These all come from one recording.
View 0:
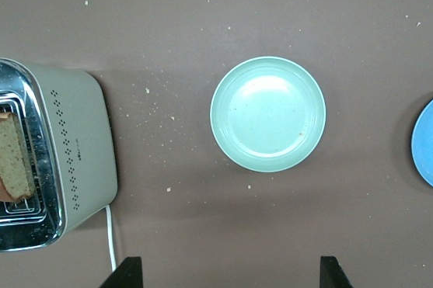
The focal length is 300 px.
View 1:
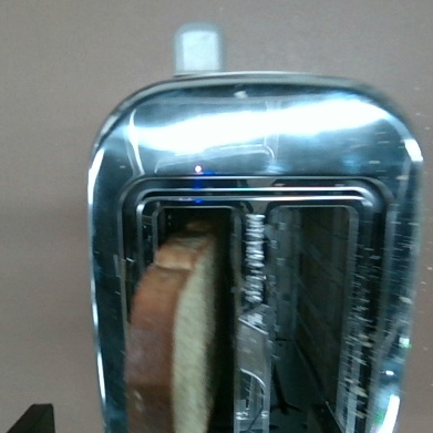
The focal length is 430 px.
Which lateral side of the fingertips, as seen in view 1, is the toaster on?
Right
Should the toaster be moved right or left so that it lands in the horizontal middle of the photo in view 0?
Right
